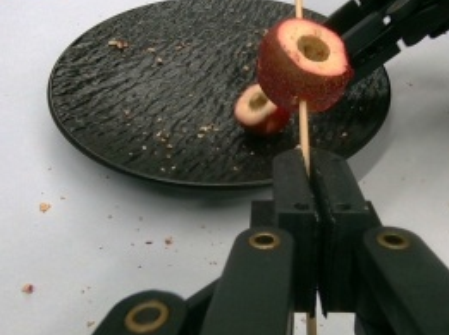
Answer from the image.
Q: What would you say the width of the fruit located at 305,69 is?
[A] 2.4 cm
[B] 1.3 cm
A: [A]
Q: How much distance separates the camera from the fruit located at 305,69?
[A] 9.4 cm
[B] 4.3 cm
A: [A]
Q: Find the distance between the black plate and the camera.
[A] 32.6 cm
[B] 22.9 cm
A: [B]
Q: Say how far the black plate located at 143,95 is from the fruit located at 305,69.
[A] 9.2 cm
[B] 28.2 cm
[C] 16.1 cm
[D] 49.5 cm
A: [C]
